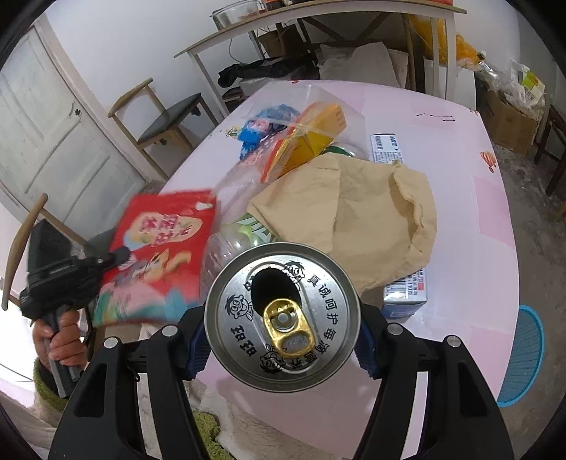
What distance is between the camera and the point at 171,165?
4.467ft

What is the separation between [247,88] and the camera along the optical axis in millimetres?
948

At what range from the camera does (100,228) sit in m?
1.264

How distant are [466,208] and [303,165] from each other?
8.10 inches

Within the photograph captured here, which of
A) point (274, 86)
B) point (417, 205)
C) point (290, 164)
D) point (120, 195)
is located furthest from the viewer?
point (120, 195)

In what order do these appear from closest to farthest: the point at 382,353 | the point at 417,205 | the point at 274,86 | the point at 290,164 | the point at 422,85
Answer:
the point at 382,353 → the point at 417,205 → the point at 290,164 → the point at 274,86 → the point at 422,85

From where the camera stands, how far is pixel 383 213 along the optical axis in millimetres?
164

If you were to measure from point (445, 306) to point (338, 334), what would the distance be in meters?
0.154

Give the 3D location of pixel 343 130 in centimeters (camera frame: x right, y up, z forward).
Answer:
(6.7, 11.0, 20.7)

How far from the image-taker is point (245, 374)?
2.74 inches

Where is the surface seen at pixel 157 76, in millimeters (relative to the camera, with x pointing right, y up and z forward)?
(-828, 1061, 1000)

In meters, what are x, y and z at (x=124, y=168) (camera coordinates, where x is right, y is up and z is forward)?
(-1.188, 0.500, 1.300)

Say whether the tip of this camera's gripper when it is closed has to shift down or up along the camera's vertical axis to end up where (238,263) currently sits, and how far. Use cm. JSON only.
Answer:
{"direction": "up", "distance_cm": 2.5}

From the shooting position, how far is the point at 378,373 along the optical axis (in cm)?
6.1

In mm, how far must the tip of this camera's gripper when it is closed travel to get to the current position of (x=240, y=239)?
71

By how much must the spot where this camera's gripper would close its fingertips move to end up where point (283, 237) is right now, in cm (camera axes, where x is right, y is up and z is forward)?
(0.1, 3.4, 3.1)

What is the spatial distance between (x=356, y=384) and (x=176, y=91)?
172.3cm

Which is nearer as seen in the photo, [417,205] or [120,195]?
[417,205]

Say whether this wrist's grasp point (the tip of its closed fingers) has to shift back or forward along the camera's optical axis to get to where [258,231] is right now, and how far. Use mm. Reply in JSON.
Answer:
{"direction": "forward", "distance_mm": 52}

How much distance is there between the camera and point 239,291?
0.082m

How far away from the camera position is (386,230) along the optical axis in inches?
6.07

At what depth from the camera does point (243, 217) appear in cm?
19.2

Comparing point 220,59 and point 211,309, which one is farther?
point 220,59

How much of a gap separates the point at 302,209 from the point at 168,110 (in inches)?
56.71

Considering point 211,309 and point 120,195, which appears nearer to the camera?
point 211,309

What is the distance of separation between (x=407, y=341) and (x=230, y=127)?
1.681 feet

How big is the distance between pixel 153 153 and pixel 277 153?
4.610ft
